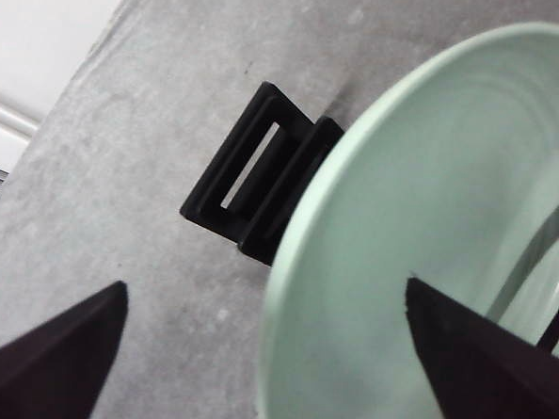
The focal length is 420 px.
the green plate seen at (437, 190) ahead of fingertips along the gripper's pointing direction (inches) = 1.9
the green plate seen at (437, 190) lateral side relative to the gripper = right
